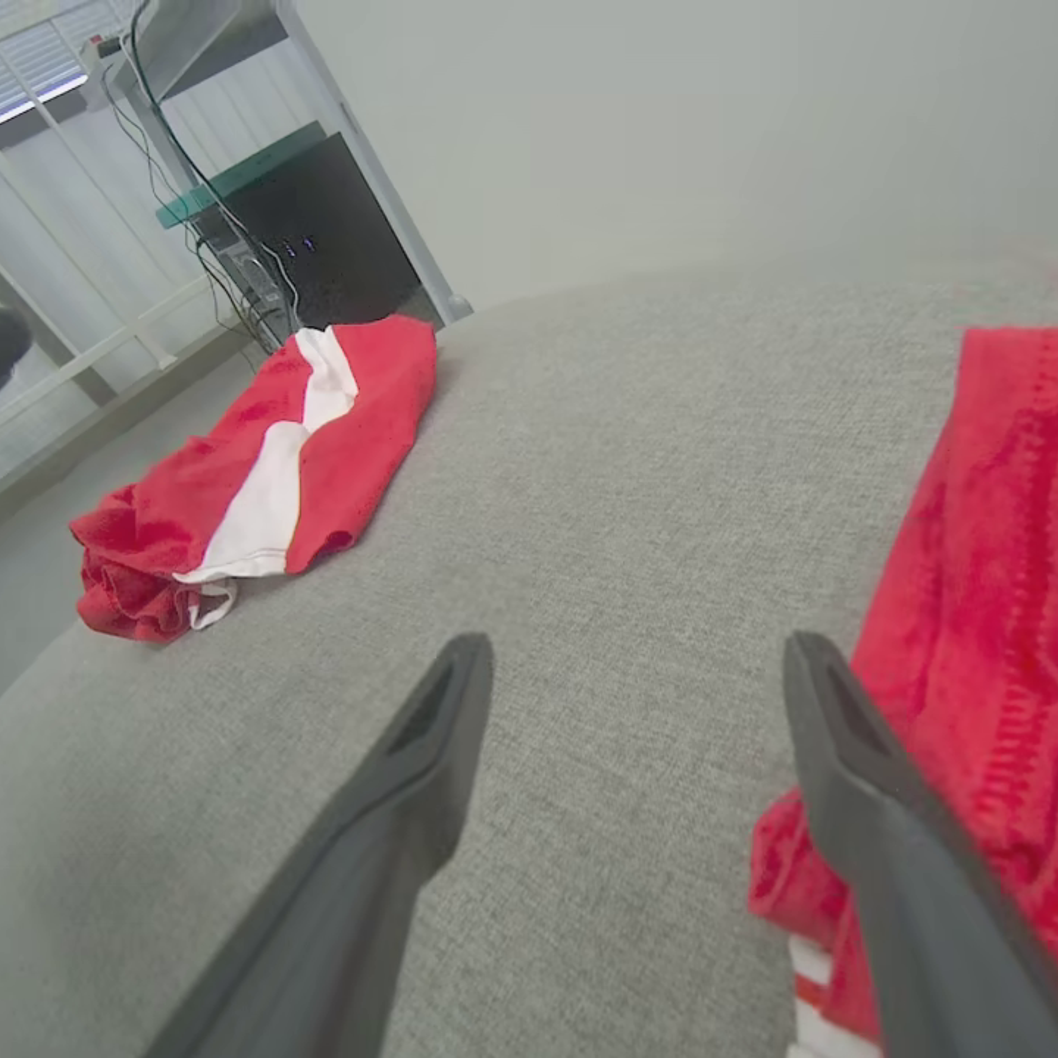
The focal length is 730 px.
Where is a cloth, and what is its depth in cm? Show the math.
Location: (254, 501)
Edges: (96, 630), (434, 345)
Span in the image = √((434 - 96)² + (630 - 345)²) = 442 px
Real span ≈ 21.2 cm
Depth = focal length · real span / span in the image = 730 · 21.2 / 442 = 35.0 cm
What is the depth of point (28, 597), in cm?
210.6
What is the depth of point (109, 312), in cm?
271.4
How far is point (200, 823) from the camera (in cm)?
21.6
